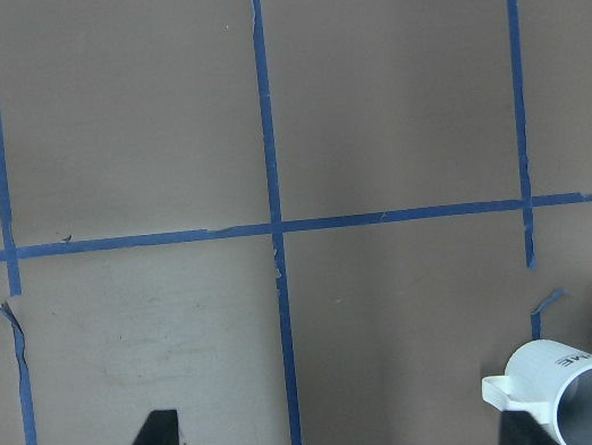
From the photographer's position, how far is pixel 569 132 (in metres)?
0.506

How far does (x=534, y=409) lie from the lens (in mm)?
419

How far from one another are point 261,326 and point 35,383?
21.0cm

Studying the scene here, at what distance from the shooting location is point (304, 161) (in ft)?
1.604

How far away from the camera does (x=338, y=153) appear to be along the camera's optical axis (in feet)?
1.611

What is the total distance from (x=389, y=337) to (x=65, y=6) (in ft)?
1.386

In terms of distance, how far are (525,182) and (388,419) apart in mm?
261

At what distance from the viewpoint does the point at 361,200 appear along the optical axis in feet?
1.616

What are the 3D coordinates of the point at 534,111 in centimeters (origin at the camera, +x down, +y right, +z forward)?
(-10.5, 22.7, 50.3)

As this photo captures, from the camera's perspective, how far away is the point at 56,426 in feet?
1.555

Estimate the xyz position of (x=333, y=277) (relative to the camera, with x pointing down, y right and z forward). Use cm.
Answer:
(5.2, 3.6, 49.1)

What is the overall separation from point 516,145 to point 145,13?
36.5 cm

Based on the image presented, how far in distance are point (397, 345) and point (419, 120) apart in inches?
8.37

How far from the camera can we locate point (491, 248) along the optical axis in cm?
50.1

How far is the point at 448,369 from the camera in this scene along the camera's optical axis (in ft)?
1.638

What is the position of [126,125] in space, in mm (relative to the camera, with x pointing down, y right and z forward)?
(-88, -153, 478)

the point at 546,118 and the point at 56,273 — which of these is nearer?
the point at 56,273

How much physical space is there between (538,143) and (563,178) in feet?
0.137

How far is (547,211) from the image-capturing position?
1.657 feet
